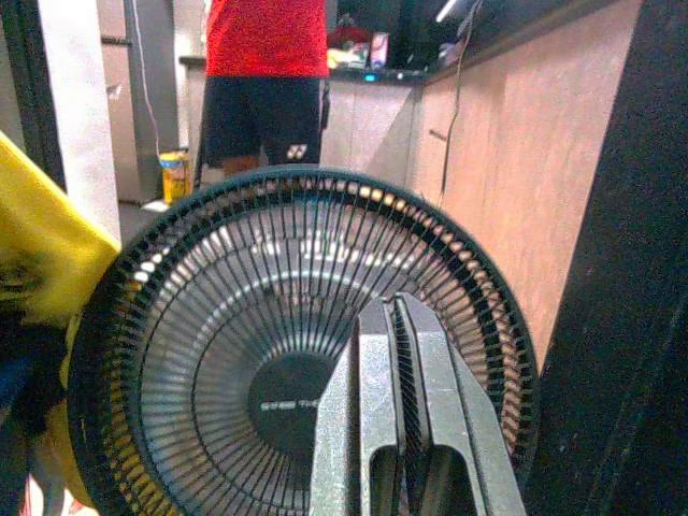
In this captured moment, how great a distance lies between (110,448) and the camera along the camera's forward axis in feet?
1.039

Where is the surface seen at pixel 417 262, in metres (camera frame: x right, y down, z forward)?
(0.057, 0.005, 0.337)

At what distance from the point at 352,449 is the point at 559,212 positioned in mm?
491

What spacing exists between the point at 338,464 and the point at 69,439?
33.9cm

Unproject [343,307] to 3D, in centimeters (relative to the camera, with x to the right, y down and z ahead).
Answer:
(0.0, 3.9, 32.8)

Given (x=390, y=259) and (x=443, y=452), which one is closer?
(x=443, y=452)

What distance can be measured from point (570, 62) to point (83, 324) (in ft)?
1.804

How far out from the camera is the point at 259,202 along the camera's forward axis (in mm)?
324

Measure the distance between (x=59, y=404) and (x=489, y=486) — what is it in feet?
1.146

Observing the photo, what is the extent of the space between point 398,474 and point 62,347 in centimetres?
31.3

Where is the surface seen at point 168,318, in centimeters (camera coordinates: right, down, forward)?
(-12.9, 4.6, 32.1)

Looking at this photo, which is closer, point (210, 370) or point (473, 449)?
point (473, 449)

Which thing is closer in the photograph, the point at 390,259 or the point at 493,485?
the point at 493,485

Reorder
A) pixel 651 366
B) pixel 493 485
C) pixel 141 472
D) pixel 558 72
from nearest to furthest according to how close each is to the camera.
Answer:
1. pixel 493 485
2. pixel 651 366
3. pixel 141 472
4. pixel 558 72

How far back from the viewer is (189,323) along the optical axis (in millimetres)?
323

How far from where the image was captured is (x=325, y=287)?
328 millimetres

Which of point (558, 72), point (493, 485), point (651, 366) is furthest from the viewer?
point (558, 72)

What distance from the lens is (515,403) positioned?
0.324 metres

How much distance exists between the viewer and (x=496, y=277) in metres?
0.326

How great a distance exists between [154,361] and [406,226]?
214 millimetres

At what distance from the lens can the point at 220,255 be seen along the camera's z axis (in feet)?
1.064

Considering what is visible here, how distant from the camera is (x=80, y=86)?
1.060 meters

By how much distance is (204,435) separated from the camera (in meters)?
0.324
